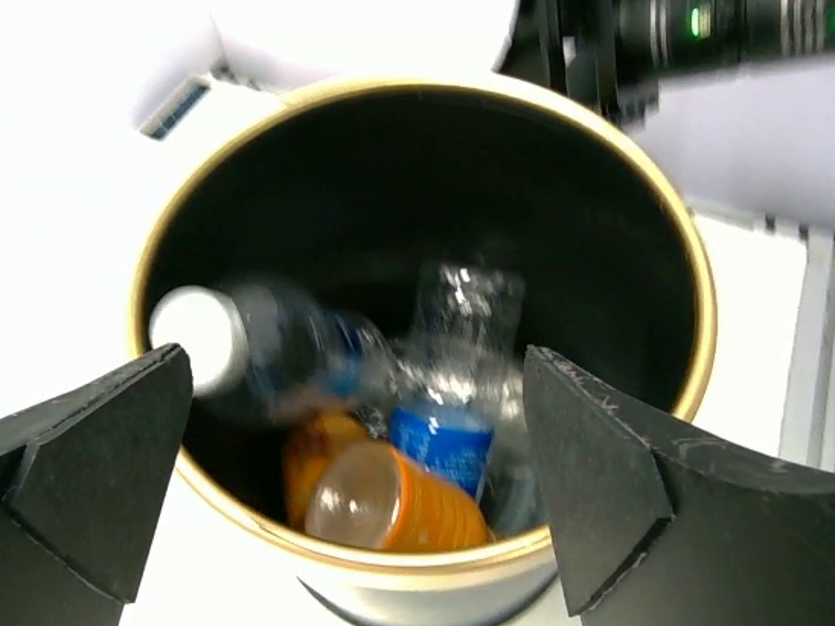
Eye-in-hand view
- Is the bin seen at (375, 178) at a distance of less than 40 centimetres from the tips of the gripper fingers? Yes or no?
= Yes.
